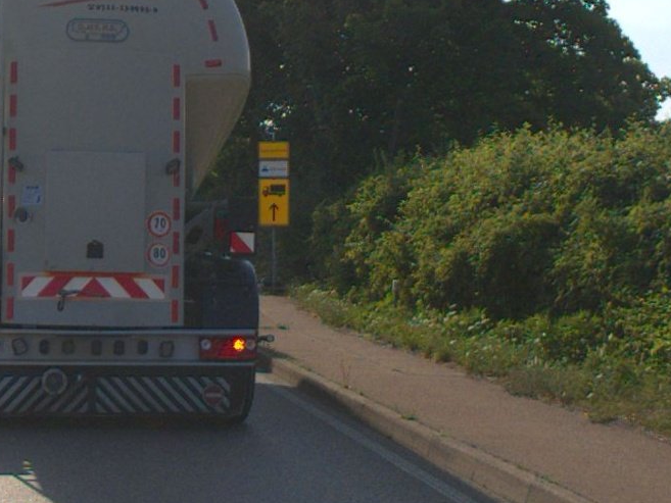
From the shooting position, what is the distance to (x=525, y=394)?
46.6ft

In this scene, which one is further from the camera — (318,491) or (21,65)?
(21,65)

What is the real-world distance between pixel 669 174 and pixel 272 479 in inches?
323

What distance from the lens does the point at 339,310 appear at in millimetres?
23686

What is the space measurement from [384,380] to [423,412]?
248 cm

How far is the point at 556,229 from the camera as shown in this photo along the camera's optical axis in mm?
18088

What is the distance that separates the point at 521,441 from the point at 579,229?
7.05 meters

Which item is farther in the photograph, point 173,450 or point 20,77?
point 20,77

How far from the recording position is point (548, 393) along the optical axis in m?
14.2

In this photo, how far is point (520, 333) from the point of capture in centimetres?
1724

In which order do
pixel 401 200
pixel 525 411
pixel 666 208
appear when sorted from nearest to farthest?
pixel 525 411
pixel 666 208
pixel 401 200

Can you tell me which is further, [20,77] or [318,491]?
[20,77]

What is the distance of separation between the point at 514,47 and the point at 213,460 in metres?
23.1

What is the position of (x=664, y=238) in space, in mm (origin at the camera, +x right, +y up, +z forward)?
(2926, 119, 15360)

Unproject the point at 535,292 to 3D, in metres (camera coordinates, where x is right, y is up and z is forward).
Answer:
(2.17, -0.43, 18.53)

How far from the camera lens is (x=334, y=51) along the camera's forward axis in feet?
116

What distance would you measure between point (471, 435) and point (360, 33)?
22.3 meters

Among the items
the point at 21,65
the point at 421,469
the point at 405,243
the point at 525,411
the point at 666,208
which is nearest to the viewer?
the point at 421,469

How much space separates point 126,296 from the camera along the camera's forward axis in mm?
11903

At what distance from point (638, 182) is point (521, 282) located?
1.85 m

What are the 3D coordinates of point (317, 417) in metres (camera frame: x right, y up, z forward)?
(-0.15, -1.25, 13.17)

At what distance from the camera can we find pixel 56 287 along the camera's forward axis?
11.8 metres

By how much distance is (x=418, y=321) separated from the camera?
21381 millimetres
